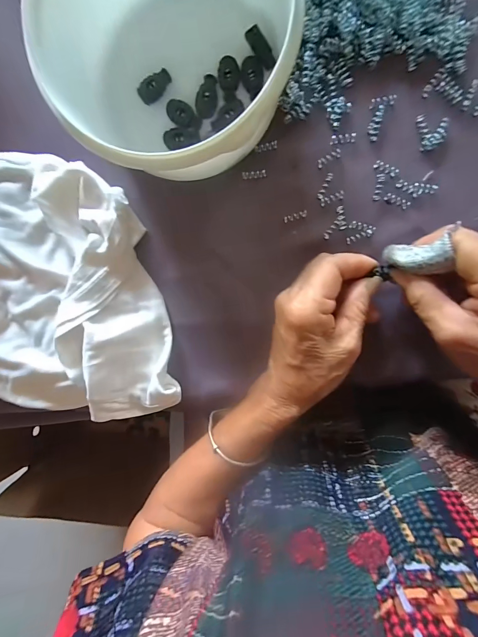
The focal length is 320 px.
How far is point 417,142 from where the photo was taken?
9.46 inches

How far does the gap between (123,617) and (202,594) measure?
5.0cm

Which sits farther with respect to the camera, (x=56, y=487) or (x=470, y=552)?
(x=56, y=487)

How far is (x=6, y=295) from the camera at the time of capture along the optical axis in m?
0.259

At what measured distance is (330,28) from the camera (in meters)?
0.226

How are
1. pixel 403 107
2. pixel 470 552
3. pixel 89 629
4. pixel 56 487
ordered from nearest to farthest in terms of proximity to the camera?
pixel 470 552 < pixel 89 629 < pixel 403 107 < pixel 56 487

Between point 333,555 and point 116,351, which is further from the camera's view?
point 116,351

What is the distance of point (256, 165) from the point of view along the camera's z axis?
251 mm

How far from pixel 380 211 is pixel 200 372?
0.199m

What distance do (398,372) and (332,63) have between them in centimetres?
24.4

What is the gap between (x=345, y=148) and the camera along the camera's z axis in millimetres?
244

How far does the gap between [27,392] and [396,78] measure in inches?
15.41

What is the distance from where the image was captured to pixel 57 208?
9.44 inches

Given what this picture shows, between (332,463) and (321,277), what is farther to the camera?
(332,463)

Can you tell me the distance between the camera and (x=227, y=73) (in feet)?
0.786

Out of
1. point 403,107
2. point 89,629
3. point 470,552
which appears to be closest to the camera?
point 470,552

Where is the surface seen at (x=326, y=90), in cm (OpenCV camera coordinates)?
(6.6, -17.3, 23.9)

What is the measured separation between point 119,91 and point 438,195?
265mm

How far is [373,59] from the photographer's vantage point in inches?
9.10

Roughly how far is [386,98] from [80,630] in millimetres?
430

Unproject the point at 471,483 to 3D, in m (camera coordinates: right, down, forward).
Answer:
(0.156, 0.111, 0.212)

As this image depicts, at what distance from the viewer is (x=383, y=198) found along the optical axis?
0.812ft

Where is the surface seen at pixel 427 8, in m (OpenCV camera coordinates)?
(0.130, -0.213, 0.217)
